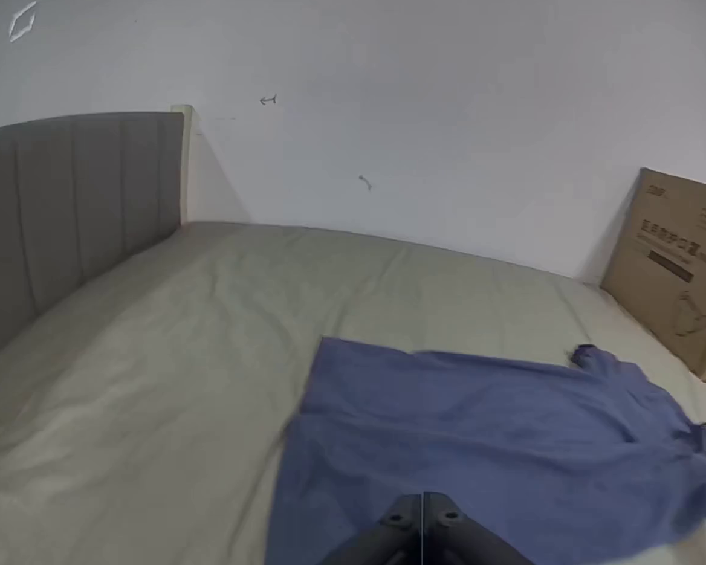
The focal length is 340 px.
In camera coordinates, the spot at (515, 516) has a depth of 0.234 meters.
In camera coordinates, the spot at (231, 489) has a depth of 0.249 meters.
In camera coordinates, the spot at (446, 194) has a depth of 1.024 meters.
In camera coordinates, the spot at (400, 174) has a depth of 1.015 meters.
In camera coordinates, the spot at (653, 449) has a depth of 0.301 meters.
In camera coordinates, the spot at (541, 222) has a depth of 1.022 meters.
